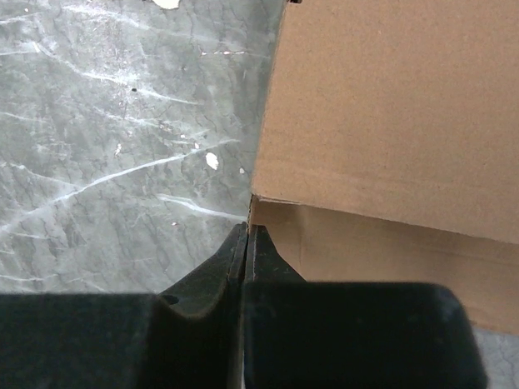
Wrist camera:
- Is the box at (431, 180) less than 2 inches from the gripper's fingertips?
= No.
